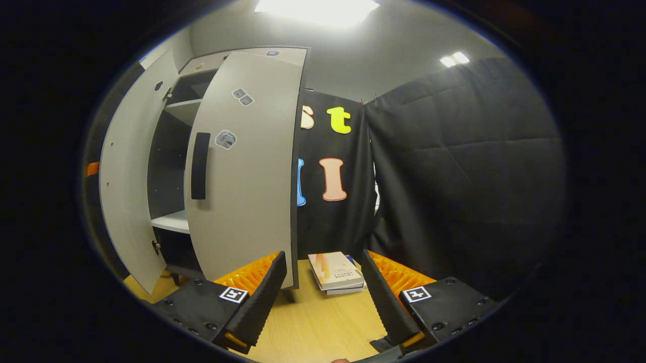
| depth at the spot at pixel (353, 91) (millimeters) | 1159 |
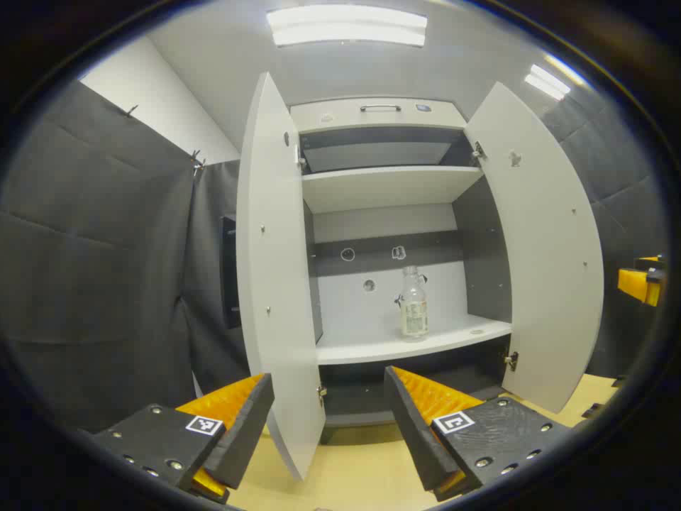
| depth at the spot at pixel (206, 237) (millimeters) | 990 |
